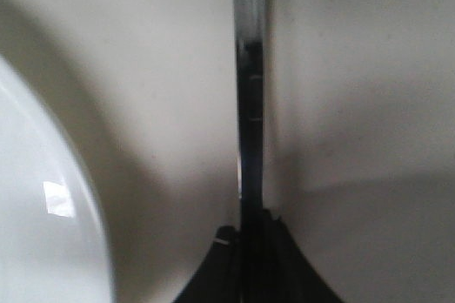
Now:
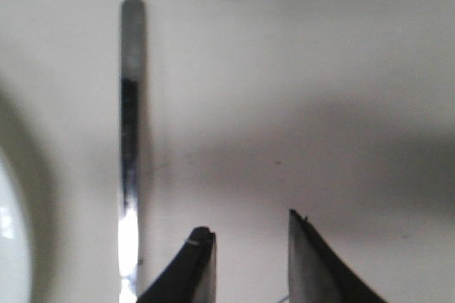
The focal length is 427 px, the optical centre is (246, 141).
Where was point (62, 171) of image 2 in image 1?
[146, 160]
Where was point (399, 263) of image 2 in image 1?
out of view
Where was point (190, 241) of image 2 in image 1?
on the gripper
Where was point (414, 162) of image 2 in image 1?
out of view
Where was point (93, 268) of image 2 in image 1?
hidden
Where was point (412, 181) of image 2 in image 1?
out of view
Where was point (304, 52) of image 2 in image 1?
out of view
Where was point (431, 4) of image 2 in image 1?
out of view
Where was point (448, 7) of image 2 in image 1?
out of view
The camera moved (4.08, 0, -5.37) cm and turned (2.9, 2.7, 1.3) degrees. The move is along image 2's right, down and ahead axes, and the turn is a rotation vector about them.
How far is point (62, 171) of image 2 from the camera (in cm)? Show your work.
In image 1: (146, 160)
Lens distortion: small
Without the rotation = (146, 160) rotated by (-2.9, -2.7, -1.3) degrees = (125, 185)
Disparity in x = 125 - 62 = 63 px
Pixels from centre = 125 - 246 = -121 px
Depth = (focal length * move right - pixels from centre * move ahead) / disparity = (427 * 4.08 - (-121) * (-5.37)) / 63 = (1742.16 - 649.77) / 63 = 1092.39 / 63 = 17.3 cm
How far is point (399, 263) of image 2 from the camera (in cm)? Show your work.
In image 1: out of view, so can't triangulate
Depth by eye ≈ 18.1 cm
